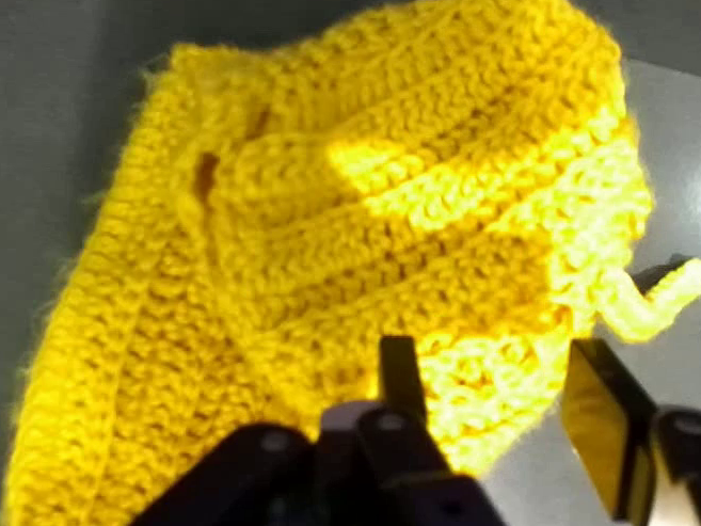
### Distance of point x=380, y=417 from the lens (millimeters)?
126 mm

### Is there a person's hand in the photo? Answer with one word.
No

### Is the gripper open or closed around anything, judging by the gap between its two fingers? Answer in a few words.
Open, with its fingers apart

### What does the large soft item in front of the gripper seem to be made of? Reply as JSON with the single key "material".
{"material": "yarn"}

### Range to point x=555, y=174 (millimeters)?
217 mm

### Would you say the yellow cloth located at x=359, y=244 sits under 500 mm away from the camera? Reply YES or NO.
YES

